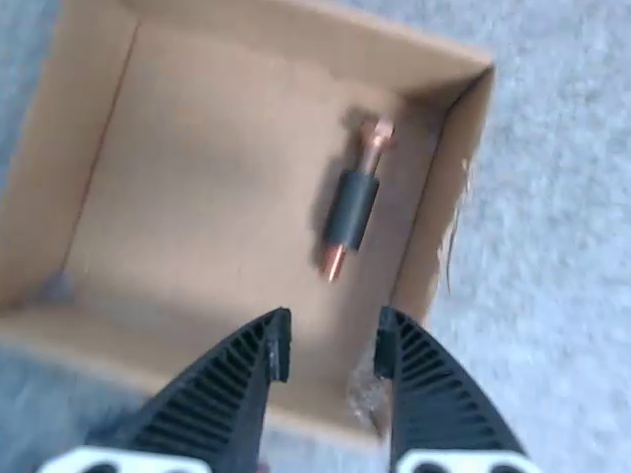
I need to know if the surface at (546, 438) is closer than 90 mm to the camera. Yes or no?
no
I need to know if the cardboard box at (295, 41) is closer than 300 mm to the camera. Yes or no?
yes
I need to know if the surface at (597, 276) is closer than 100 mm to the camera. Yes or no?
no
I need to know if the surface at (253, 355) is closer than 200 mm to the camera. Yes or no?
yes
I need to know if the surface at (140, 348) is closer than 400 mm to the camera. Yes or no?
yes
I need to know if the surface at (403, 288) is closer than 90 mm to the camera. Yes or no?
no
